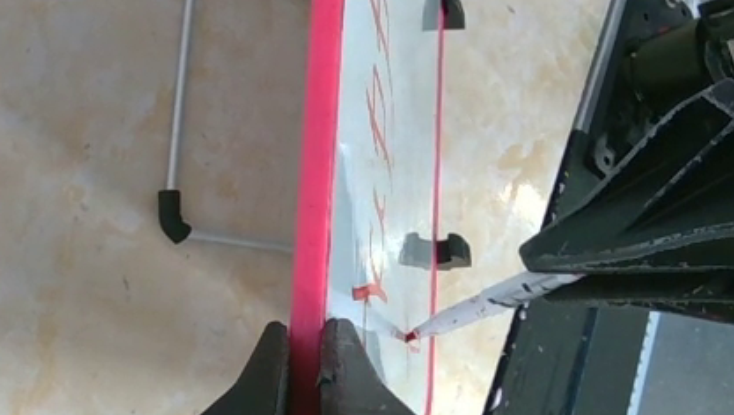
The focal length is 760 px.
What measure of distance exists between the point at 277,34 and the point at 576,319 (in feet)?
0.909

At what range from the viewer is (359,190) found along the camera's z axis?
0.181m

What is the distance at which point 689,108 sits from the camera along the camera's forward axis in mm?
255

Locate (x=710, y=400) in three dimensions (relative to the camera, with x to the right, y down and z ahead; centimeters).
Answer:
(26.6, 15.0, 60.3)

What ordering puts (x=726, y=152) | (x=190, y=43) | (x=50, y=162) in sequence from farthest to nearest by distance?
(x=190, y=43) > (x=50, y=162) > (x=726, y=152)

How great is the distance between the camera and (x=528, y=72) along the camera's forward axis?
1.777ft

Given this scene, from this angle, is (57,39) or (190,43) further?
(190,43)

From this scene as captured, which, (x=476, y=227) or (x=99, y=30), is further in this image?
(x=476, y=227)

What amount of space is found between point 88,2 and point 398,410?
312mm

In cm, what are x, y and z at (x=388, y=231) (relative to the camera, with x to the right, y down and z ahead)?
(0.6, 0.8, 24.5)

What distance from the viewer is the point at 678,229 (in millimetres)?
238

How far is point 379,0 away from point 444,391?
0.292 m

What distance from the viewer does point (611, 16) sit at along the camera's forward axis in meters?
0.611

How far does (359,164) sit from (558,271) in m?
0.111

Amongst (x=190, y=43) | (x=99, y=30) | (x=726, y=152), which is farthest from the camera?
(x=190, y=43)

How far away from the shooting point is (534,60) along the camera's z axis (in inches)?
21.57

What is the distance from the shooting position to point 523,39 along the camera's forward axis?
1.784ft

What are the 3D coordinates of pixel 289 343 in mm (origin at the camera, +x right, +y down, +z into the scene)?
(-13, 23, 129)

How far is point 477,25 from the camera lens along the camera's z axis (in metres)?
0.516

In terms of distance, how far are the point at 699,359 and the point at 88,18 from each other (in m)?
0.506

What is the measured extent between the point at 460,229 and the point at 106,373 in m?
0.234

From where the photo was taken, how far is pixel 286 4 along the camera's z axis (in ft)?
1.384
